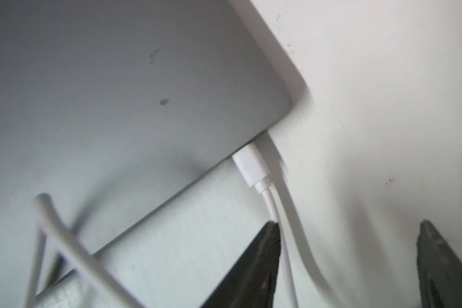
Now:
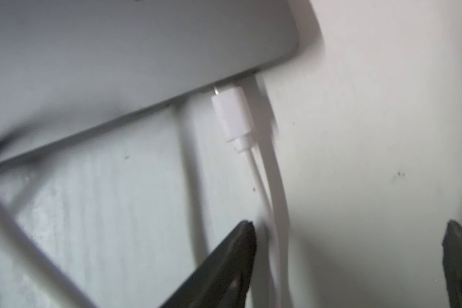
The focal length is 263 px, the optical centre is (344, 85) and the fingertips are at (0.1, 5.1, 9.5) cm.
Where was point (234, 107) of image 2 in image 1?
[251, 159]
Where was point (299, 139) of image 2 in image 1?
[308, 174]
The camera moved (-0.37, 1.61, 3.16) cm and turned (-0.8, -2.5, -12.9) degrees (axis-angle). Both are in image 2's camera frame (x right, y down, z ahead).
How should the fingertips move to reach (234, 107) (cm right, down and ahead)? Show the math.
In image 1: (251, 159)
Lens distortion: small, but non-square pixels can throw off triangulation
Depth by eye ≈ 9.5 cm
Right of the camera = (x - centre x) * depth / focal length = (234 - 344) * 9.5 / 263 = -4.0 cm
Down from the camera = (y - centre y) * depth / focal length = (107 - 85) * 9.5 / 263 = 0.8 cm
Offset = (right, down, depth) - fingertips = (-4.0, 0.8, 9.5) - (0.1, 5.1, 9.5) = (-4.1, -4.3, 0.0) cm
Between the fingers? no
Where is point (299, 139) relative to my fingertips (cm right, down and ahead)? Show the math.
In image 1: (308, 174)
Lens distortion: small, but non-square pixels can throw off triangulation
Depth by eye ≈ 10.6 cm
Right of the camera ≈ -1.8 cm
Down from the camera ≈ 2.0 cm
Offset = (right, down, depth) - fingertips = (-1.8, 2.0, 10.6) - (0.1, 5.1, 9.5) = (-1.9, -3.1, 1.1) cm
Between the fingers? no
